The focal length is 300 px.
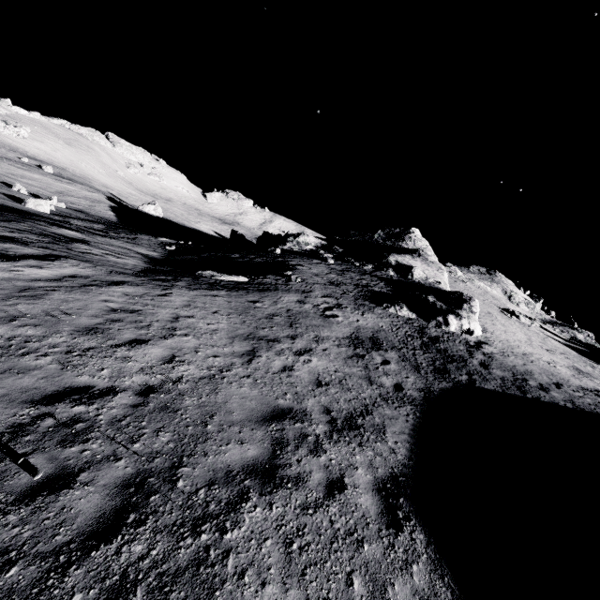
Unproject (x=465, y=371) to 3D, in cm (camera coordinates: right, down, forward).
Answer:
(763, 331, 1384)

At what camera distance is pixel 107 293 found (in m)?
9.90

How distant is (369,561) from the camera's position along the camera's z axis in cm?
416

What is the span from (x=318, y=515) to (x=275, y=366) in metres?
4.67

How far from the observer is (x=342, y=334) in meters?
13.7

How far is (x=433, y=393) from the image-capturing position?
35.4 ft

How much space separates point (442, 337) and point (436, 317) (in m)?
2.21

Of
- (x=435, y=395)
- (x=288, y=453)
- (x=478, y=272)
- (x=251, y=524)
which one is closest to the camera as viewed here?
(x=251, y=524)

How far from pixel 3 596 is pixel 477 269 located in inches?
2675

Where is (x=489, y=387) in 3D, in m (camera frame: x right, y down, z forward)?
(8.12, 3.75, 12.83)

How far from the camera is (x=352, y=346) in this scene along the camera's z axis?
12.7 m

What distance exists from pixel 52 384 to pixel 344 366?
26.2 feet

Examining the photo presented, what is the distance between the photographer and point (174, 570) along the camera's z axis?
11.2ft

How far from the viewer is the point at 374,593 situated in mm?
3775

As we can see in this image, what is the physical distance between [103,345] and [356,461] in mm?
6277

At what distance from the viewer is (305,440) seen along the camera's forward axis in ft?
20.2

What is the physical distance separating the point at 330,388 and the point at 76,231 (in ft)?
61.2

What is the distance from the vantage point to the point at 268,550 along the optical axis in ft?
12.7

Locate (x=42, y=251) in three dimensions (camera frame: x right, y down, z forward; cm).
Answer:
(-988, -185, 1152)

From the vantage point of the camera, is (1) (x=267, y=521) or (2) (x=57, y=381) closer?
(1) (x=267, y=521)

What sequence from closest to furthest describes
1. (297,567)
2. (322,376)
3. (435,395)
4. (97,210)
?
(297,567), (322,376), (435,395), (97,210)

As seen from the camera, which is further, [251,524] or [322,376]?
[322,376]

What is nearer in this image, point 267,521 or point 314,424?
point 267,521
